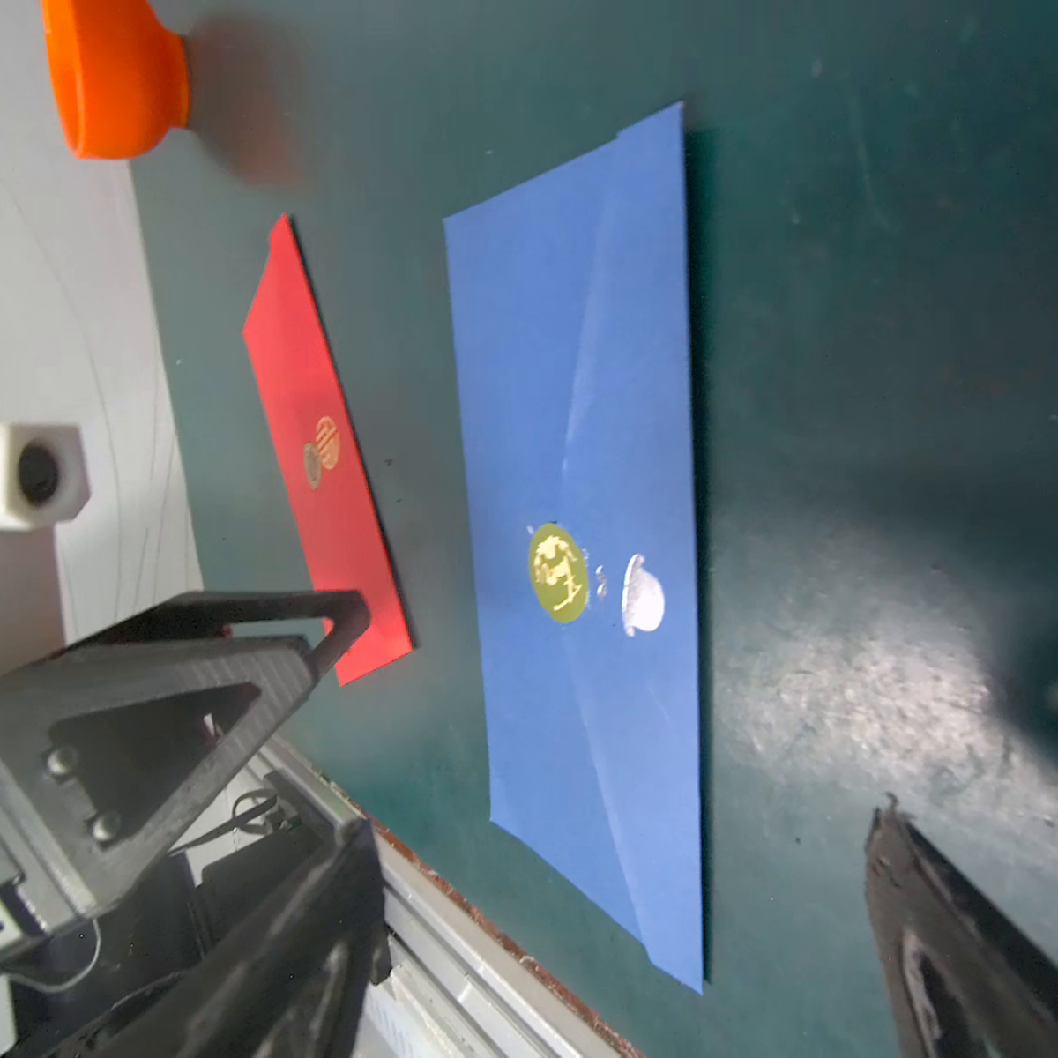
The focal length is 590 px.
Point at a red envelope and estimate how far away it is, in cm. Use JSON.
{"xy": [300, 387], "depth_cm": 32.7}
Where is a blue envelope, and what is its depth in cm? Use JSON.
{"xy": [570, 251], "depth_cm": 17.0}
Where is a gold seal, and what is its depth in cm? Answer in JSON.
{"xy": [553, 556], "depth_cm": 19.5}
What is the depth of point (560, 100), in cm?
16.6
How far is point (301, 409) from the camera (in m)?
0.329
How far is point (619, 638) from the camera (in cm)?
17.9
